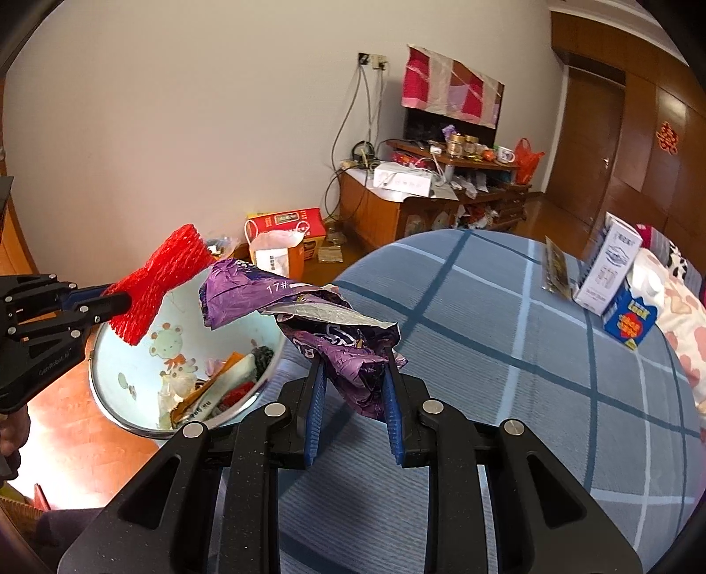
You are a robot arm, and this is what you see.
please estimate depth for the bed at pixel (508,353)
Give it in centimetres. about 21.7 centimeters
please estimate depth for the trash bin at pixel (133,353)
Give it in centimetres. about 25.3 centimeters
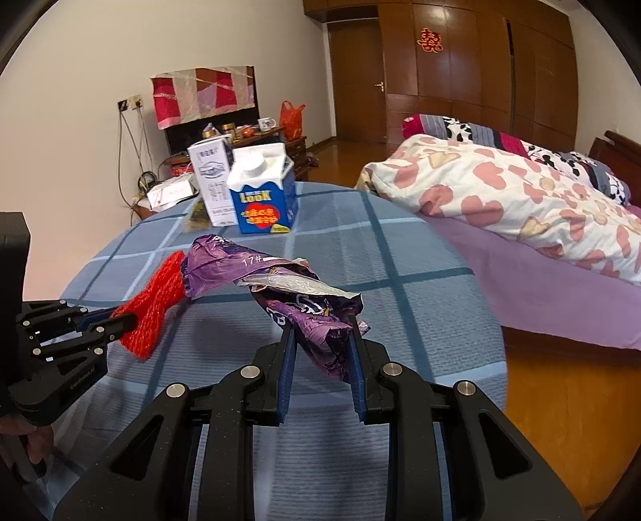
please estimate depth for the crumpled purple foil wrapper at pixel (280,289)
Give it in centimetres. about 13.3 centimeters
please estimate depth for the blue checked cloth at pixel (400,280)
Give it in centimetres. about 21.8 centimeters
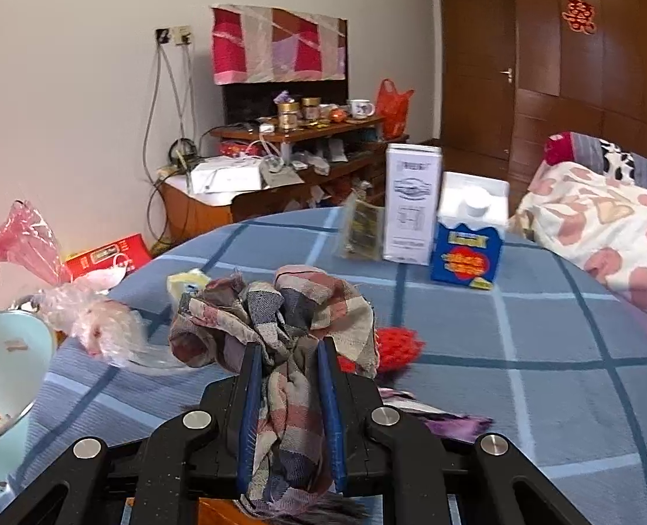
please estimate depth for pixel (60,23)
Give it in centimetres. about 83.8 centimeters
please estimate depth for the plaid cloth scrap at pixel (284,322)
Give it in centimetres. about 13.0 centimeters
